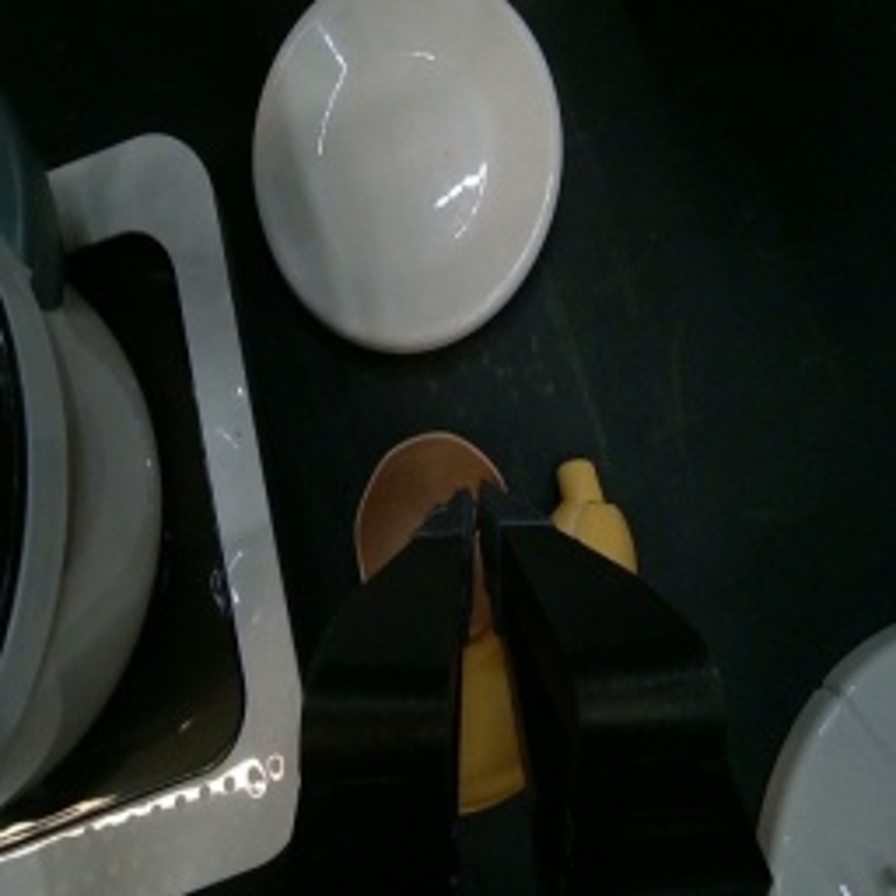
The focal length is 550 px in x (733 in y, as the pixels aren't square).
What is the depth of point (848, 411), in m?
0.17
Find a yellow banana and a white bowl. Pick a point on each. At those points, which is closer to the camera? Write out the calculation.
Yellow banana: at (582, 523), depth ≈ 15.6 cm
White bowl: at (418, 159), depth ≈ 17.8 cm
Compare the depths: 15.6 < 17.8
Closer: yellow banana
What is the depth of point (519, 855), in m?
0.16
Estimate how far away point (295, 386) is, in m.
0.18
